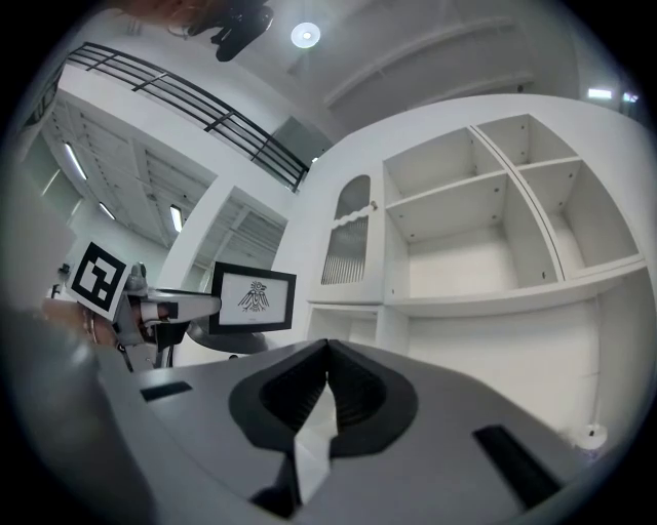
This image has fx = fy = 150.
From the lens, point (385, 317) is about 36.5 centimeters away.
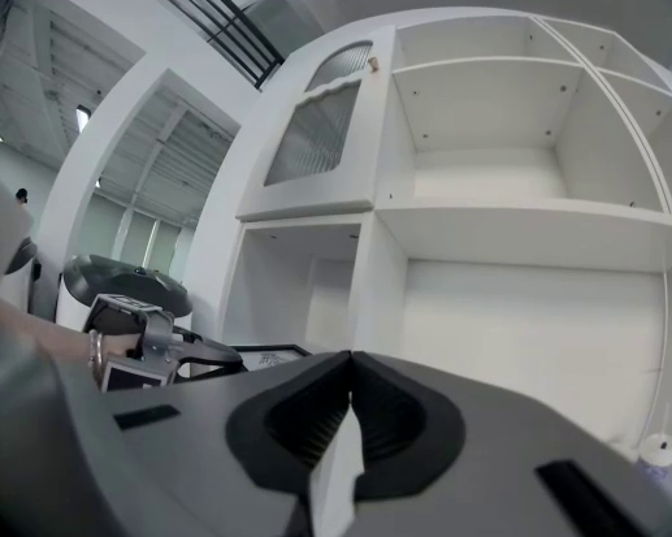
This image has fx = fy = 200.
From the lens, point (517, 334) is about 28.4 centimeters away.
